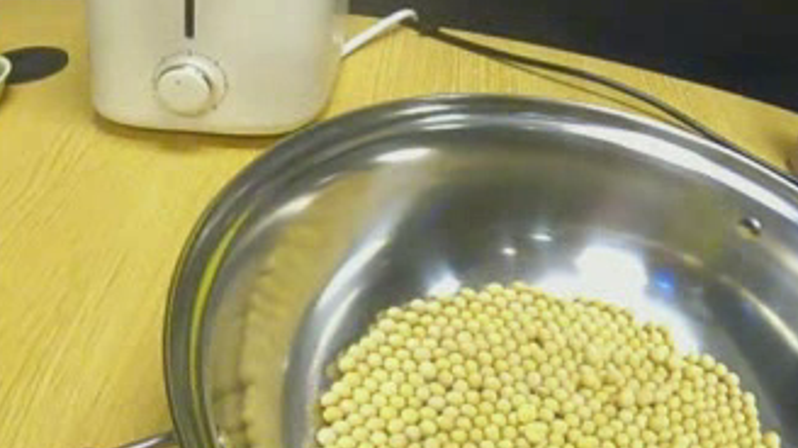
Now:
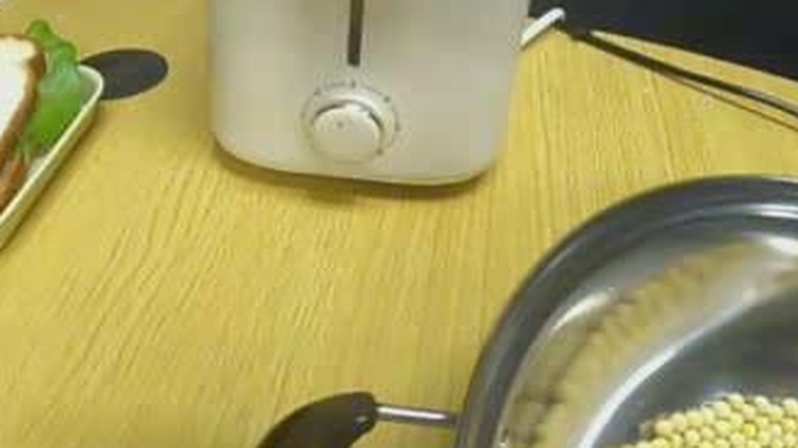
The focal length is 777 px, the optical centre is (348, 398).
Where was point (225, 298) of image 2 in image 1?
[82, 216]
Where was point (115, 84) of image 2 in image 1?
[22, 69]
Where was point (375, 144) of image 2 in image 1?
[207, 100]
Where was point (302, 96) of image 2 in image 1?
[152, 65]
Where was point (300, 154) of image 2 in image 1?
[152, 112]
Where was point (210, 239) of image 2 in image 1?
[77, 178]
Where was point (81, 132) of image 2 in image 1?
out of view
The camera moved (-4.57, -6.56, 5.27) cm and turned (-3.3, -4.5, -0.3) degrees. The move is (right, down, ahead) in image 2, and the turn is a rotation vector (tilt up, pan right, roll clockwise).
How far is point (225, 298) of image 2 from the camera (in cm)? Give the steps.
In image 1: (82, 216)
Lens distortion: too large to triangulate
Depth by eye ≈ 24.9 cm
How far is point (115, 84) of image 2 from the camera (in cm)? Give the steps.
In image 1: (22, 69)
Lens distortion: too large to triangulate
Depth by eye ≈ 32.5 cm
